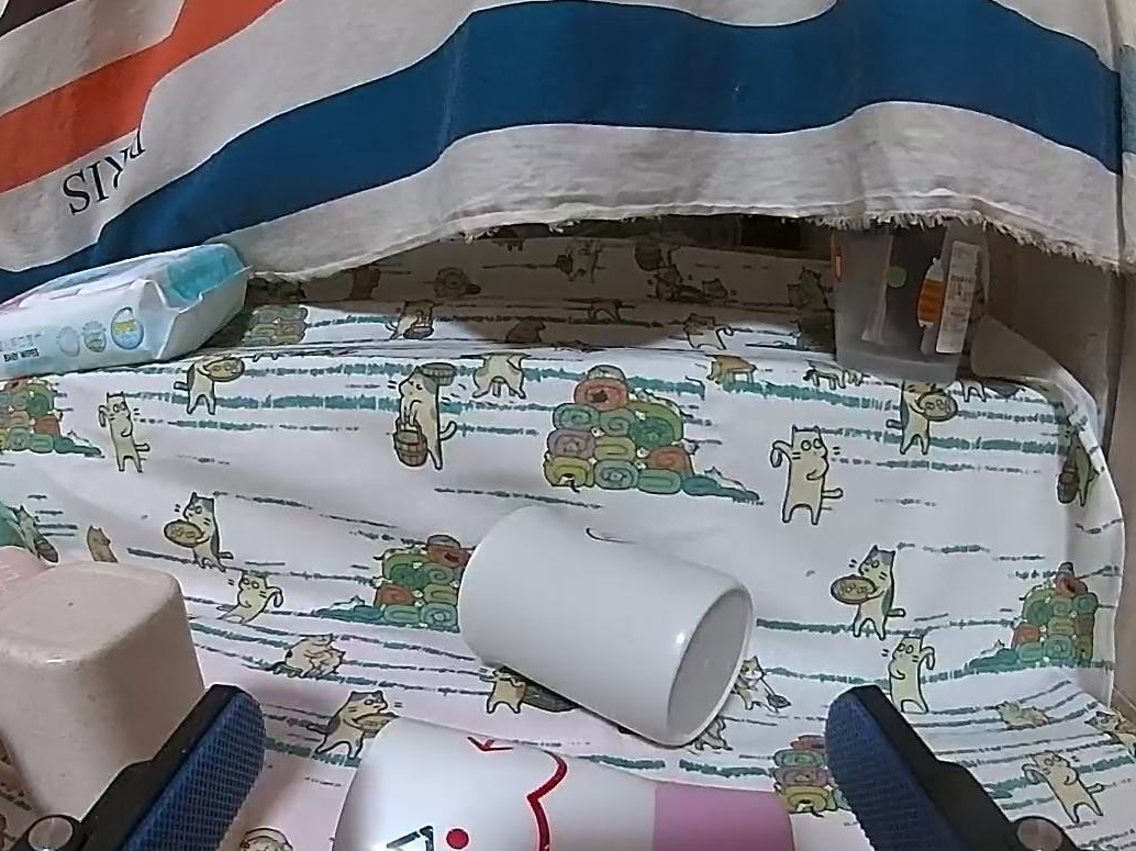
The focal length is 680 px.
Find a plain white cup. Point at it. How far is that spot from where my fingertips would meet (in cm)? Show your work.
Where the fingertips would meet: pixel (553, 680), depth ≈ 12.9 cm
Plain white cup: pixel (603, 626), depth ≈ 26.9 cm
Forward = object depth - fingertip depth = 26.9 - 12.9 = 14.0 cm
Right of the fingertips ≈ 2.1 cm
Down from the fingertips ≈ 1.7 cm
Straight-line distance = √(forward² + right² + down²) = √(14.0² + 2.1² + 1.7²) = 14.3 cm
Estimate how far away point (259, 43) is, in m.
0.327
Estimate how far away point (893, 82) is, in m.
0.226
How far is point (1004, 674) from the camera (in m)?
0.335
